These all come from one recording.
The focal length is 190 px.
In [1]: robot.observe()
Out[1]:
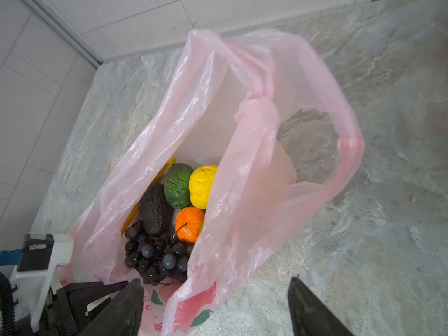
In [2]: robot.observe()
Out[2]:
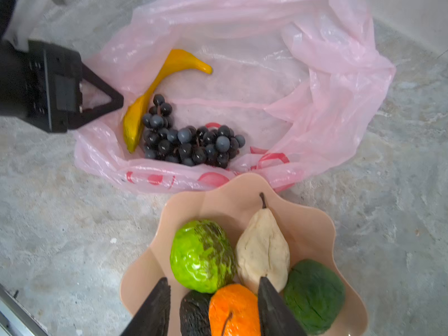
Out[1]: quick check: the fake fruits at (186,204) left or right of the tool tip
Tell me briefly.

Looks like left.

